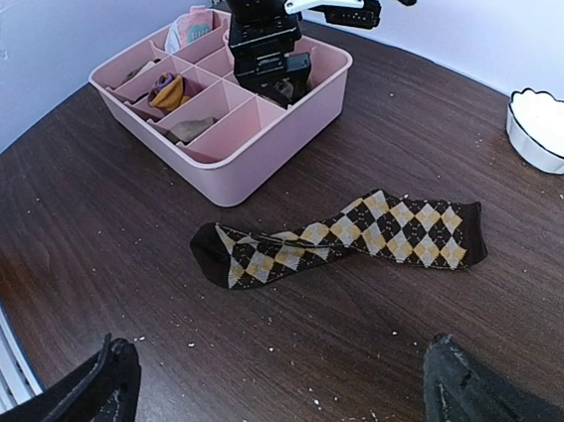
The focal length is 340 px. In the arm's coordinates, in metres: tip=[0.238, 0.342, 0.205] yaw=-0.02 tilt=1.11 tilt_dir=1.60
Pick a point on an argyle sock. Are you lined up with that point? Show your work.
Argyle sock: at (338, 238)
Going straight down, the gripper lands at: (302, 395)
Gap right in the image ≈ 0.039 m
Gap up in the image ≈ 0.135 m
Image right, in the arm's axes = (cos(yaw), sin(yaw)) = (cos(-0.02), sin(-0.02)) = (1.000, -0.020)
Image up, in the arm's axes = (-sin(yaw), cos(yaw)) = (0.020, 1.000)
Move = gap right × image right + gap up × image up = 0.039 × (1.000, -0.020) + 0.135 × (0.020, 1.000) = (0.042, 0.134) m
Target = tip + move = (0.238, 0.342) + (0.042, 0.134) = (0.280, 0.476) m
Length of the move = √(0.042² + 0.134²) = 0.140 m
Lined up (within 0.02 m)? 0.140 ≥ 0.02, so no
